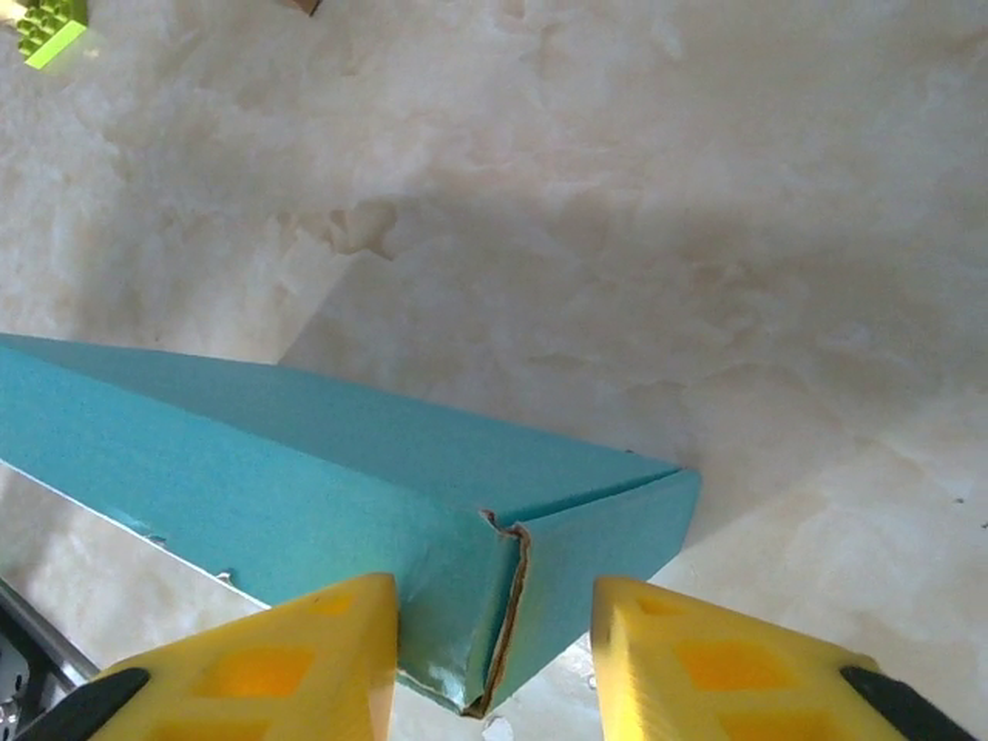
Prompt: how far till the fingertips are even with the thin blue paper box at column 286, row 477
A) 2.1 centimetres
B) 3.9 centimetres
C) 7.3 centimetres
Response: A

Prompt: Camera view: the thin blue paper box at column 286, row 477 left or right of the gripper?
A) left
B) right
Response: A

